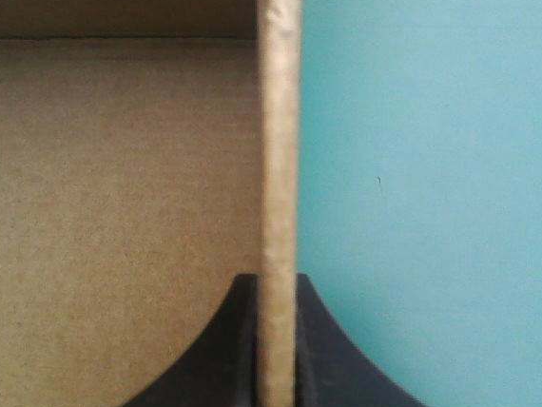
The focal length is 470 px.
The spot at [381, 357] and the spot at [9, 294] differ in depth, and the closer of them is the spot at [9, 294].
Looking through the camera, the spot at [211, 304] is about 17.0 centimeters away.
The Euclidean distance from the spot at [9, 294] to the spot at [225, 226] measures 8.4 centimeters.
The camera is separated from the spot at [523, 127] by 37.9 centimeters.
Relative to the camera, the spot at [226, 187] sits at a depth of 16.7 centimeters.
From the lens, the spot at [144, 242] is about 17.0 centimeters away.
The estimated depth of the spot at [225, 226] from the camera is 16.8 centimeters.
